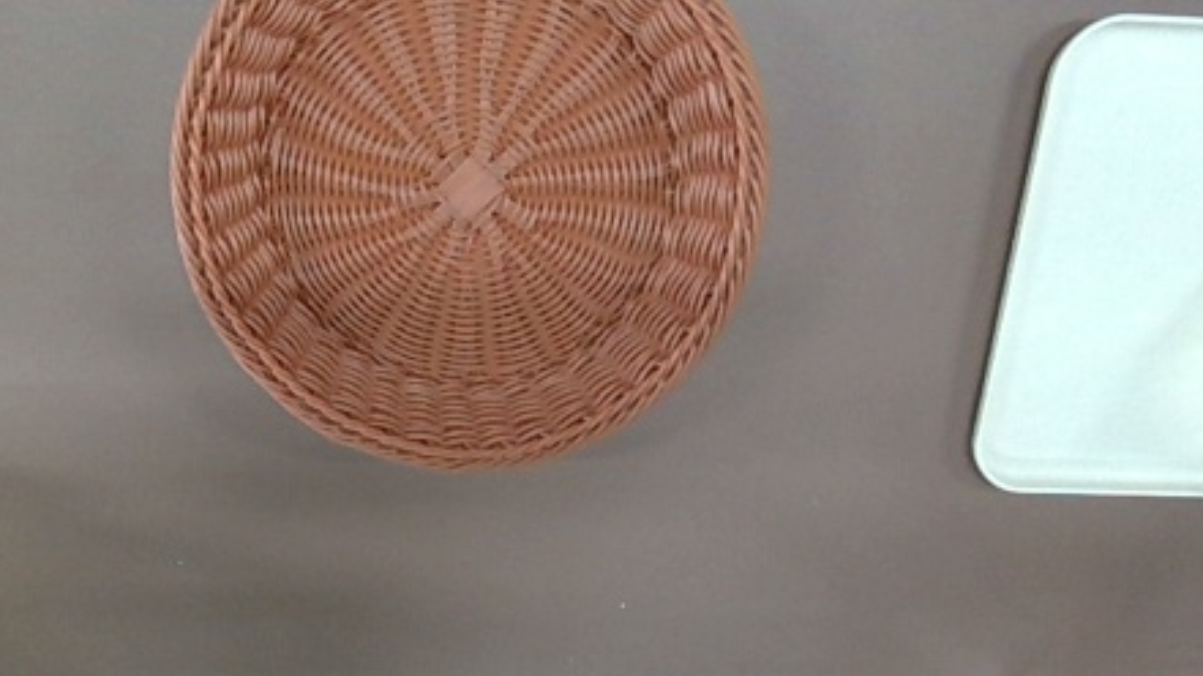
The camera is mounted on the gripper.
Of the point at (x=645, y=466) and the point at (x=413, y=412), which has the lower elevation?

The point at (x=645, y=466).

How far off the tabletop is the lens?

587 mm.

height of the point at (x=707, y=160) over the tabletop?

30 mm.

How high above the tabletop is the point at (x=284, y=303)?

18 mm.

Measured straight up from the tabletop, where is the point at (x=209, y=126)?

46 mm.

